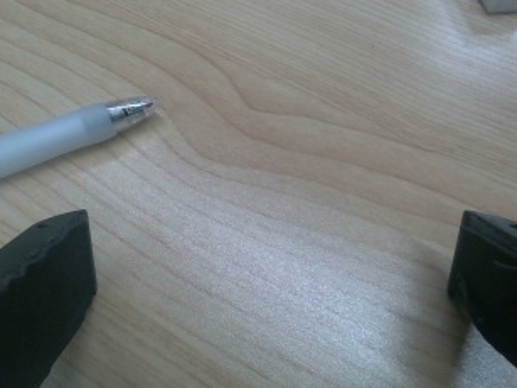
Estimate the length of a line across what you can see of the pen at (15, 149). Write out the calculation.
Physical span ≈ 1.1 cm
Edges: (10, 134), (22, 169)
Span in pixels = √((22 - 10)² + (169 - 134)²) = 37 px
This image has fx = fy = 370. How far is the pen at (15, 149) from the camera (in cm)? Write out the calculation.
Distance = focal length · physical span / span in pixels = 370 · 1.1 / 37 = 11.0 cm
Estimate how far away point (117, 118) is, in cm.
11.3
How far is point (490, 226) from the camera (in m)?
0.07
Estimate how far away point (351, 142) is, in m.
0.12
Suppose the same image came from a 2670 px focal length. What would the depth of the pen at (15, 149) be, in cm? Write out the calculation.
Distance = focal length · physical span / span in pixels = 2670 · 1.1 / 37 = 79.4 cm
